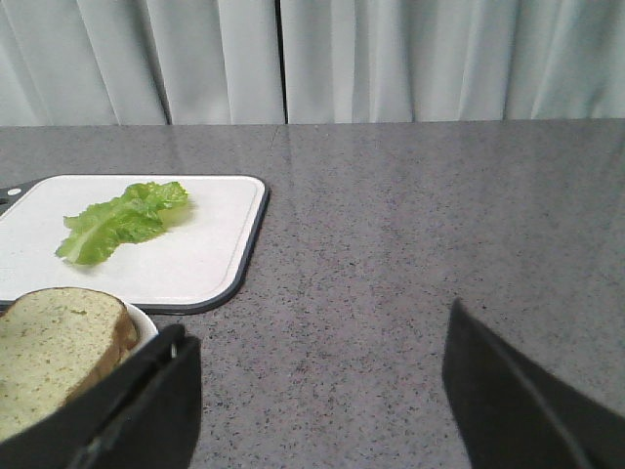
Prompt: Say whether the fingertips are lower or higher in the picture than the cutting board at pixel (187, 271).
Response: lower

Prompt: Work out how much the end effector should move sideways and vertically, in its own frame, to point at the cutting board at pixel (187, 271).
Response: left 0.124 m, down 0.137 m

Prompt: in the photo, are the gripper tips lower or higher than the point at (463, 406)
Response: higher

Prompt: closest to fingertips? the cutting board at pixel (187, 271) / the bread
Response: bread

